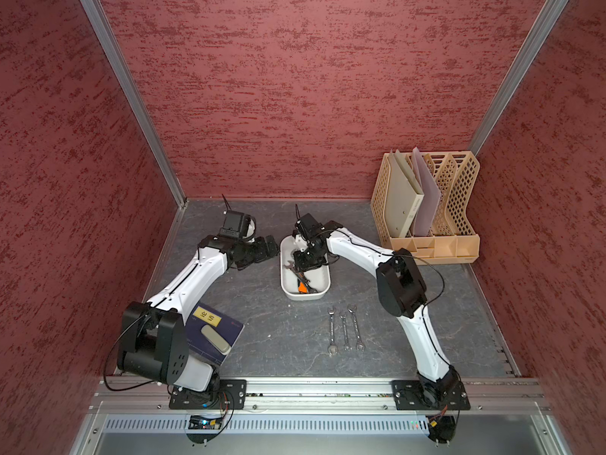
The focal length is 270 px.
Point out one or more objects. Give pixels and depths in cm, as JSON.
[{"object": "long silver combination wrench", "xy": [332, 349], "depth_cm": 83.1}, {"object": "dark blue book", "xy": [227, 328], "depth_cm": 86.6}, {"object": "beige file folder", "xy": [404, 201], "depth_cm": 86.5}, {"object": "purple file folder", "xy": [424, 221], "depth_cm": 100.8}, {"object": "beige plastic file organizer", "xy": [452, 237], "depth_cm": 99.7}]
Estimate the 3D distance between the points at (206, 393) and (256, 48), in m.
0.92
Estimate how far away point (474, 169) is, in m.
1.00
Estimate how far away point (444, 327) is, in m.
0.88
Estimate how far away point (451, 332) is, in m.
0.87
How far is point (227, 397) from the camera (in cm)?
74.5
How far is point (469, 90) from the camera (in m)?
0.89
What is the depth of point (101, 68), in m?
0.78
